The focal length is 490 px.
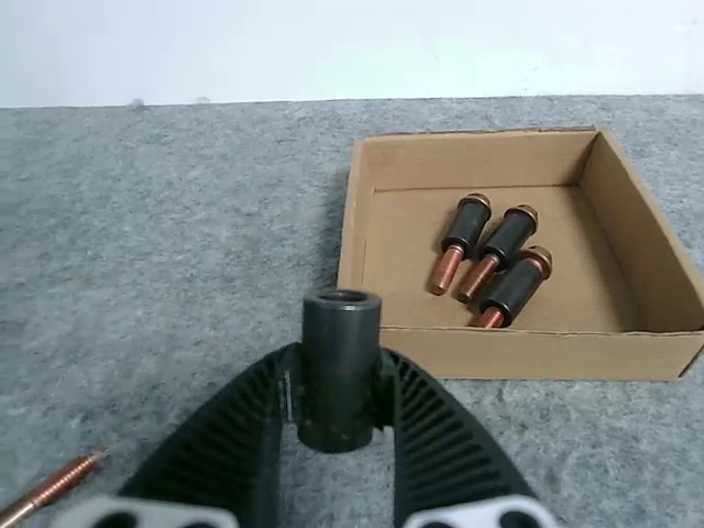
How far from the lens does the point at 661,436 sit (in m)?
0.206

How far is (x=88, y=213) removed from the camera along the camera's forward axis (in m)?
0.345

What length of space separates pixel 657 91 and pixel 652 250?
0.819 ft

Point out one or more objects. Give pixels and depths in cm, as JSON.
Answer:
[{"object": "black sleeve", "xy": [340, 366], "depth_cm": 11.1}]

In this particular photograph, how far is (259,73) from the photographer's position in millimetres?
438

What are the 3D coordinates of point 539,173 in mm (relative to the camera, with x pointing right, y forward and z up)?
(115, 328, 60)

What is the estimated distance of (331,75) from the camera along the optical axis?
43.5cm

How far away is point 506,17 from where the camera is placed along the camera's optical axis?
39.2 centimetres

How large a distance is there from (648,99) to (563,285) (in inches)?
9.82

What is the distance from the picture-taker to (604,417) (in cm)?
21.4

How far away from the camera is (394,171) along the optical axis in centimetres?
32.9

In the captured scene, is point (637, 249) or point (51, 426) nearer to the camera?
point (51, 426)

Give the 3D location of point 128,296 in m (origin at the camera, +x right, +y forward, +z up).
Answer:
(-0.135, 0.284, -0.018)

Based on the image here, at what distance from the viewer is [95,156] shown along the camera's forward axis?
40.2cm

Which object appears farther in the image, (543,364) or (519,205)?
(519,205)

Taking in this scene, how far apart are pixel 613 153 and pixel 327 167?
0.191m

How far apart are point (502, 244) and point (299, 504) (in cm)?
16.6
